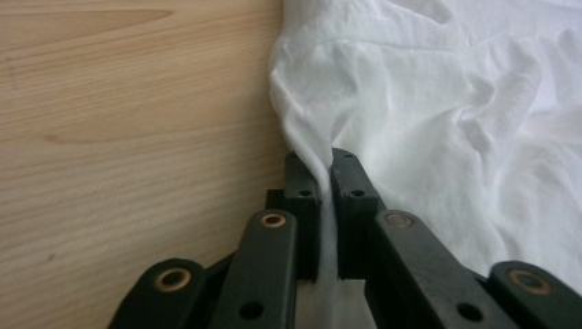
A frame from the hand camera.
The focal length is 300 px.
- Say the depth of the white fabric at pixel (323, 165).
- 93 mm.
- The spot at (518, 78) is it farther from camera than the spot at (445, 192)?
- Yep.
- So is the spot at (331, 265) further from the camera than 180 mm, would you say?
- Nope.
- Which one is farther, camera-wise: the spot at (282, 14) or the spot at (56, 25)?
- The spot at (282, 14).
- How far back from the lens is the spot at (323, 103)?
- 111 mm.
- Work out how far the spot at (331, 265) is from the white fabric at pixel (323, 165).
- 30 mm.
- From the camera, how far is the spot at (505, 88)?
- 153 mm.
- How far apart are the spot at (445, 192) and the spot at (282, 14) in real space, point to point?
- 115 mm.
